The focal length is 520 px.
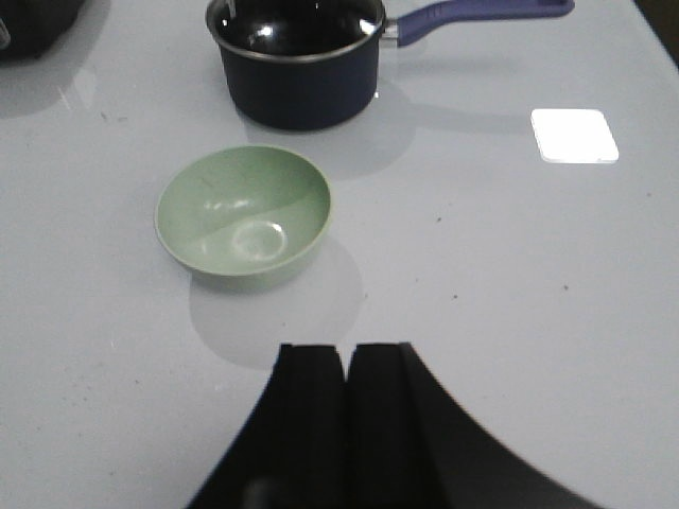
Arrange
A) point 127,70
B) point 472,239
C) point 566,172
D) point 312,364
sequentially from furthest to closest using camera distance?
1. point 127,70
2. point 566,172
3. point 472,239
4. point 312,364

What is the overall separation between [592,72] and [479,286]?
338 millimetres

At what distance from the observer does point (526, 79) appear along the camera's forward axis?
59.0 cm

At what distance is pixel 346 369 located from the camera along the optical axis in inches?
14.73

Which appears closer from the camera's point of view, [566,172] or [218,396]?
[218,396]

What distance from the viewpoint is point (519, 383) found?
1.213 feet

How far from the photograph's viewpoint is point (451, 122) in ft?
1.79

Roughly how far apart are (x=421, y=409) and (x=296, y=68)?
43.0 cm

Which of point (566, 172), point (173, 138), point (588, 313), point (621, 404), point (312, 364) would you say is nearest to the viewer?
point (312, 364)

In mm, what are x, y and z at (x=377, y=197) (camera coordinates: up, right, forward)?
(41, 38, 481)

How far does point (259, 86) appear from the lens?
499 mm

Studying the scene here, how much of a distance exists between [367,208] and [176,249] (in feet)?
0.56

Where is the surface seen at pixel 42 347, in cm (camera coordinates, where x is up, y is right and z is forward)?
(-7.8, -21.7, 39.0)

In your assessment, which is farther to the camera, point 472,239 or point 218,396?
point 472,239

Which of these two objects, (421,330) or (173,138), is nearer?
(421,330)

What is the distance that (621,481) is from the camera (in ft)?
1.08

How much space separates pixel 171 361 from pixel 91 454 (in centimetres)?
7.6

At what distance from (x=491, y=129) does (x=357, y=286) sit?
0.781ft

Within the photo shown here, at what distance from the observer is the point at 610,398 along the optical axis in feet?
1.19

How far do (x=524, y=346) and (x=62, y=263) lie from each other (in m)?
0.38

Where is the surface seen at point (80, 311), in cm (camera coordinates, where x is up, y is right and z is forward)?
(-5.4, -19.9, 40.9)

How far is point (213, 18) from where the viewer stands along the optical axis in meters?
0.51

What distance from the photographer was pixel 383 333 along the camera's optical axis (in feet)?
1.29
